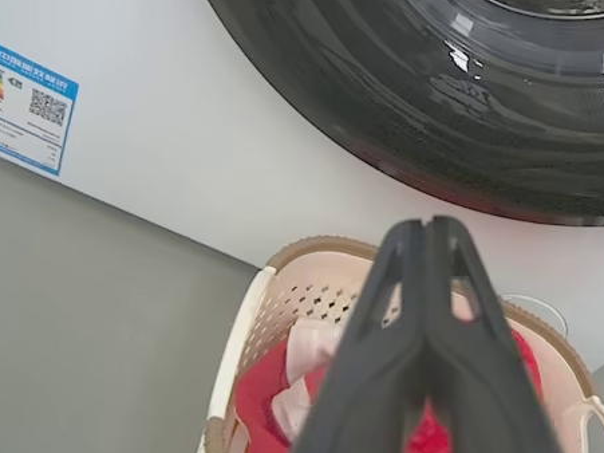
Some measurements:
### How far away from the viewer does the spot at pixel 359,132 sit?
1. 9.6 inches 2. 16.5 inches
2

### Estimate depth: the spot at pixel 122,248.
1. 12.5 inches 2. 23.4 inches
2

### i need the depth for the spot at pixel 115,182
1. 22.3 inches 2. 48.0 inches
1

### I'd like the distance from the camera to the spot at pixel 331,207.
1. 4.9 inches 2. 2.4 inches 3. 10.0 inches 4. 20.7 inches
4

### Between the spot at pixel 359,132 and the spot at pixel 331,207, what's the distance?
1. 11.5 inches 2. 2.9 inches 3. 7.3 inches 4. 4.6 inches
4

### Estimate the real-world distance between the spot at pixel 115,182 and the spot at pixel 522,287.
1. 19.7 inches 2. 28.8 inches 3. 13.5 inches
3

### So how far away from us is the spot at pixel 78,132 in this picture?
1. 5.3 inches 2. 41.9 inches 3. 21.0 inches 4. 10.5 inches
3

### Depth of the spot at pixel 522,287 from the viewer?
1. 15.2 inches 2. 21.3 inches 3. 29.9 inches 4. 10.8 inches
2

